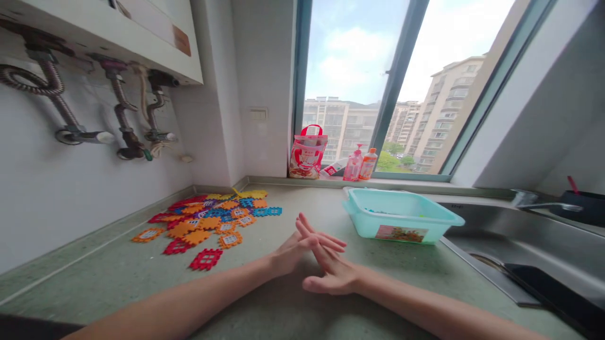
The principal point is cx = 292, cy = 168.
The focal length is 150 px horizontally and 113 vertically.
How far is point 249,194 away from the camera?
620 mm

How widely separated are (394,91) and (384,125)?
0.618 feet

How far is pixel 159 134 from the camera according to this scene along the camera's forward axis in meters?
0.436

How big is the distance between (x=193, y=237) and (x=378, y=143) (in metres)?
0.905

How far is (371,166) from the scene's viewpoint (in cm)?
74.0

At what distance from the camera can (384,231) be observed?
1.275 feet

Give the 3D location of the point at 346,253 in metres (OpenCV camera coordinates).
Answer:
(0.131, 0.274, 0.355)

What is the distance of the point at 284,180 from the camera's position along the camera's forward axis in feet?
2.560

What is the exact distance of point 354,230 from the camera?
43.6 cm

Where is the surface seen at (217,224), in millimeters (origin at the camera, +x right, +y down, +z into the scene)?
(-226, 225, 438)

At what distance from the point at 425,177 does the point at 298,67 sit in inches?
40.46

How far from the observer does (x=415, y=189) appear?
2.425 feet

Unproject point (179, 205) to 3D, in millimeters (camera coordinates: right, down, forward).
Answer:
(-417, 181, 534)

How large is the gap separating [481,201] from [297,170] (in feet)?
2.992

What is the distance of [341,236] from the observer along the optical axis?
16.14 inches

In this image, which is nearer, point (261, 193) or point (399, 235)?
point (399, 235)

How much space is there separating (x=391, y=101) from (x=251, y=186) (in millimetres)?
858

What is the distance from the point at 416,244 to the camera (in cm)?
39.7

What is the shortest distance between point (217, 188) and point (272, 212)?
29.7 cm

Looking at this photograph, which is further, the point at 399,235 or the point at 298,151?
the point at 298,151
